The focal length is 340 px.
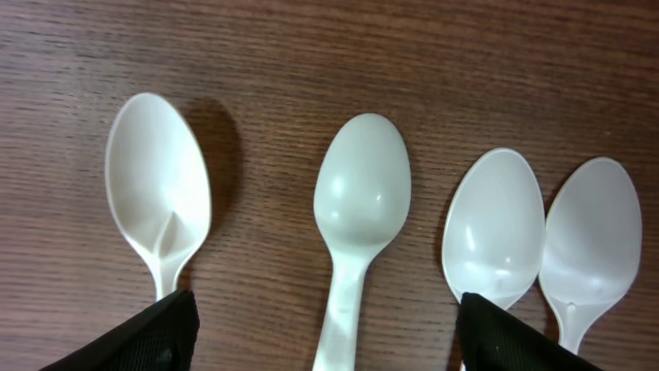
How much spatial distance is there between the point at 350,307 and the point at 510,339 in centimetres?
7.0

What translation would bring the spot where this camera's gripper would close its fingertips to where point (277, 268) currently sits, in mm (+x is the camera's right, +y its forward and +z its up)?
(-19, 38, 1)

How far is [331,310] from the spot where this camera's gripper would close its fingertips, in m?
0.04

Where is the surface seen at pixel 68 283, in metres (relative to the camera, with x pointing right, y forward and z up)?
(-0.105, 0.135, -0.041)

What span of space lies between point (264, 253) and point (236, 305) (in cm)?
2.6

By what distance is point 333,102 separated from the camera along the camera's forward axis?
0.399ft

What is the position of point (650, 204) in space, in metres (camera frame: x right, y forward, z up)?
(0.123, 0.126, -0.008)

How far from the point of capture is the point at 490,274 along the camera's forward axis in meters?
0.12

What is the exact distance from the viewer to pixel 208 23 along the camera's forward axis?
0.12 metres

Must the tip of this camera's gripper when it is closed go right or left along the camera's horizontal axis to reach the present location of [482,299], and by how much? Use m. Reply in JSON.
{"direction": "right", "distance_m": 0.040}

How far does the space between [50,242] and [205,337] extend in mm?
72

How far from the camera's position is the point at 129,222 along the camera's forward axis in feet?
0.39

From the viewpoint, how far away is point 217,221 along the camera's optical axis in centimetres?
13.0

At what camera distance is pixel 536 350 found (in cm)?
6.2

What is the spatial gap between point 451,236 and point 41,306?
16.8 cm

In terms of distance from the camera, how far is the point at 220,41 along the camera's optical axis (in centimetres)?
11.9

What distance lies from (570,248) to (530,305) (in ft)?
0.09

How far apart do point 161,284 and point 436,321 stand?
10.8 cm

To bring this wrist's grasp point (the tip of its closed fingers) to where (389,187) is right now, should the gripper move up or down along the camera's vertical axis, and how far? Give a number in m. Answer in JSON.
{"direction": "up", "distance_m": 0.034}

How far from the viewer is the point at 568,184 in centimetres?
12.4

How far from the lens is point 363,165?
0.12 m

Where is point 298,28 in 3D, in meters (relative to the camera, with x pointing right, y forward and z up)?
(-0.010, 0.118, 0.055)
